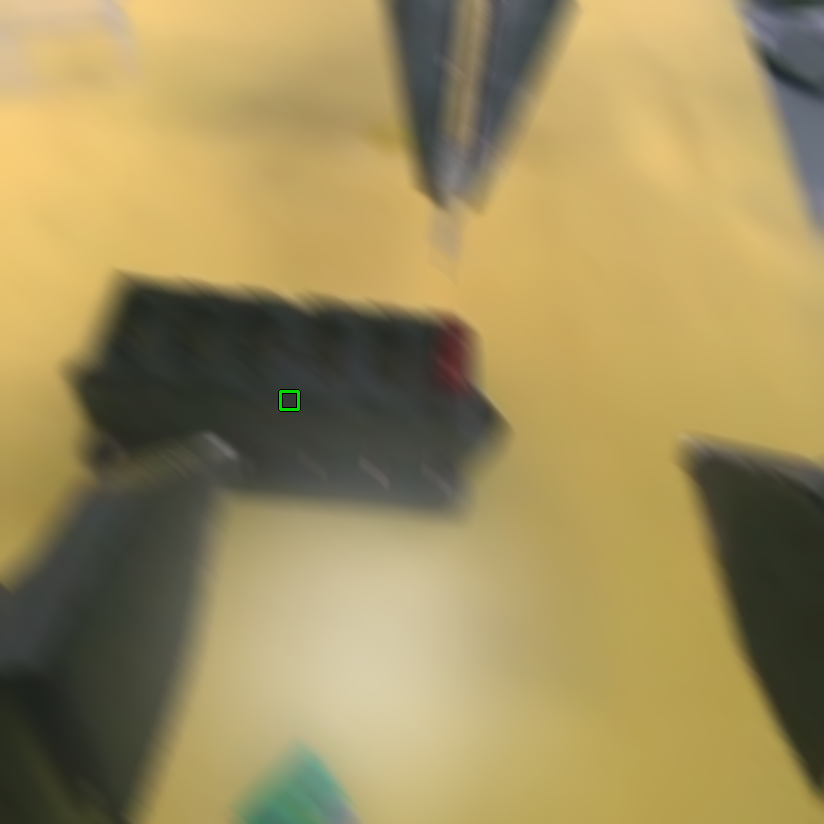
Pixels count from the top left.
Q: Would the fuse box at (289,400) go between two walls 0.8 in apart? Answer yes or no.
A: no
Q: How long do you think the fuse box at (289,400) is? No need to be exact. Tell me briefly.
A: 4 in, roughly.
